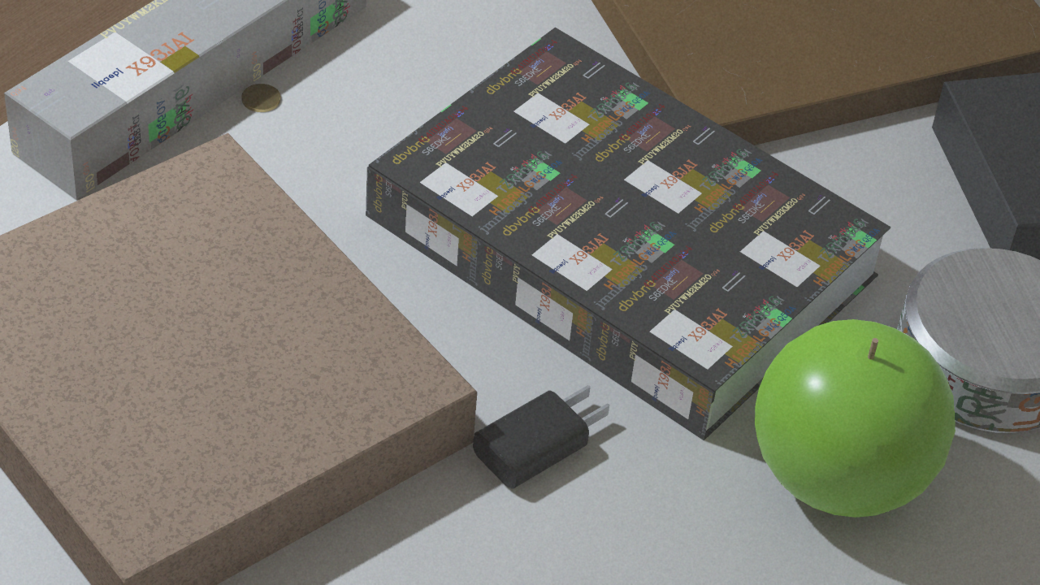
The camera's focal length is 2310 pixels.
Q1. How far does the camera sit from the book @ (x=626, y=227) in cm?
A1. 102.7 centimetres

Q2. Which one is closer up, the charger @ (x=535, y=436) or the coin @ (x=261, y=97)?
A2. The charger

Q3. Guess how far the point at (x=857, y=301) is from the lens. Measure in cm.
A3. 105.0 centimetres

